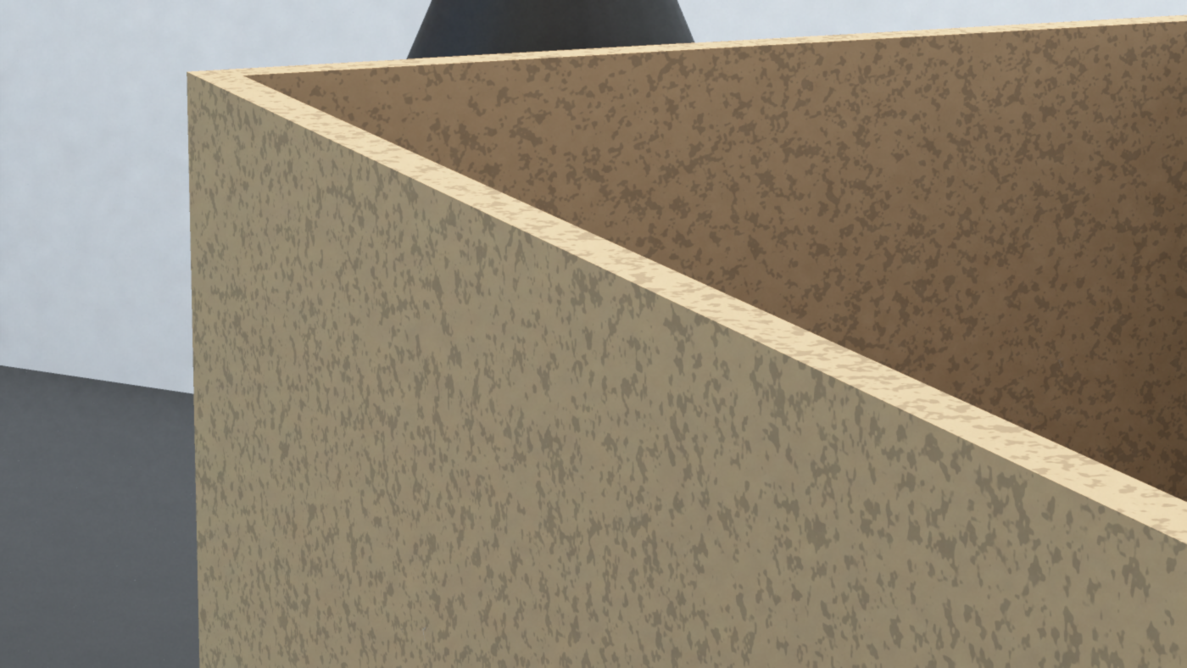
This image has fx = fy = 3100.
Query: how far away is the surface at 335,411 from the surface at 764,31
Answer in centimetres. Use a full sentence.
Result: The direct distance between the surface at 764,31 and the surface at 335,411 works out to 354.2 centimeters.
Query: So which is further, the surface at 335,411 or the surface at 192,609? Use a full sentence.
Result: As for the surface at 335,411 and the surface at 192,609, the farther away is the surface at 192,609.
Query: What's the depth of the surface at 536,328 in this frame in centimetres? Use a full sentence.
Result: The depth of the surface at 536,328 is 36.8 centimeters.
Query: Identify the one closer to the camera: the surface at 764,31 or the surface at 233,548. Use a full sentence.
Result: Of the two, the surface at 764,31 and the surface at 233,548, the one nearest the camera is the surface at 233,548.
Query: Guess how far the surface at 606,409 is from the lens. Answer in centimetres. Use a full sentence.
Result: In this image, the depth of the surface at 606,409 is roughly 35.2 centimeters.
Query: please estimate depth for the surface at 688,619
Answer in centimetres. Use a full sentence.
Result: Along the camera's viewing axis, the surface at 688,619 is 33.7 centimeters out.
